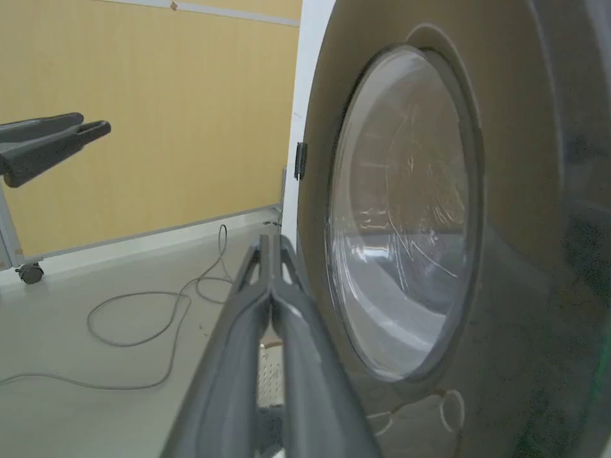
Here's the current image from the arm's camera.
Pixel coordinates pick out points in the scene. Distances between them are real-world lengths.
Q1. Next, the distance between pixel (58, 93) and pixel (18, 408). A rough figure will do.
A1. ~749 mm

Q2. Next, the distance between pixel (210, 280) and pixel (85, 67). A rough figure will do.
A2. ~700 mm

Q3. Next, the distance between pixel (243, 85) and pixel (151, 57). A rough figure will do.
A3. ~312 mm

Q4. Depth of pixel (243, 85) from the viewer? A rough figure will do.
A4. ~1054 mm

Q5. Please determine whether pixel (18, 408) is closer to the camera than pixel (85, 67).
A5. yes

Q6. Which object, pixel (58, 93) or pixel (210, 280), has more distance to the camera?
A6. pixel (210, 280)

